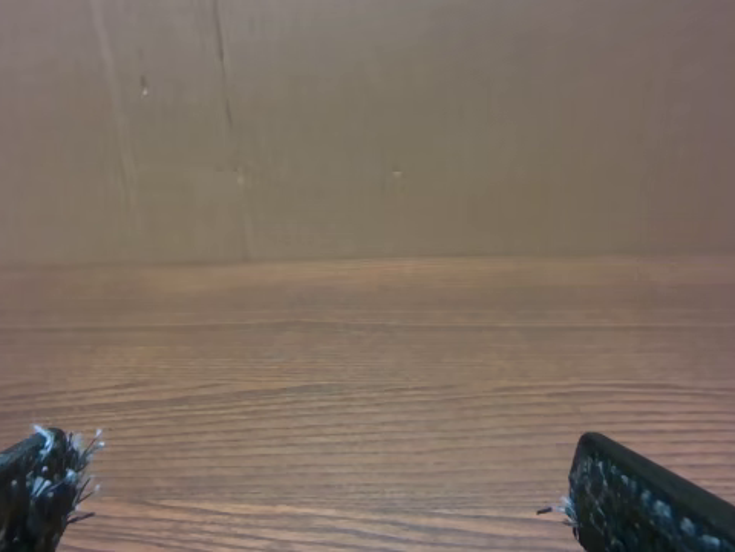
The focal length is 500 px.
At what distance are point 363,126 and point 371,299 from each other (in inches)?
7.88

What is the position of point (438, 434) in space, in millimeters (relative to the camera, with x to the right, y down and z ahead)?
(50, 112, 355)

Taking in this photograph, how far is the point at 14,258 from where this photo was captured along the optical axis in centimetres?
65.3

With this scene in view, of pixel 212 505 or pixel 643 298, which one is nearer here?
pixel 212 505

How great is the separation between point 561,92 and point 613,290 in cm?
21.9

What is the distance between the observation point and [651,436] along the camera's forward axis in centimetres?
34.9

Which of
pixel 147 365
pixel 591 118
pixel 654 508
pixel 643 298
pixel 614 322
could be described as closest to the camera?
pixel 654 508

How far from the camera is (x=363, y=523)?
29.0 centimetres

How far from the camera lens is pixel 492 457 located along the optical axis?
1.095 feet

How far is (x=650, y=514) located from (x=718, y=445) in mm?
334

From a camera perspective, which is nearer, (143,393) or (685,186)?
(143,393)

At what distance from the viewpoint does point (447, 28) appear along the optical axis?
20.76 inches

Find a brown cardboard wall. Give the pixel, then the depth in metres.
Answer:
[458, 123], 0.567 metres

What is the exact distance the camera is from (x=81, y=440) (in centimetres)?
35.2

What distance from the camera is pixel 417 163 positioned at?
58.7 cm

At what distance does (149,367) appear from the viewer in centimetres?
43.6

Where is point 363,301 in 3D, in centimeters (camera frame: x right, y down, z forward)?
(-0.5, 2.7, 53.5)

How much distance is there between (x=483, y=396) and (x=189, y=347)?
270mm
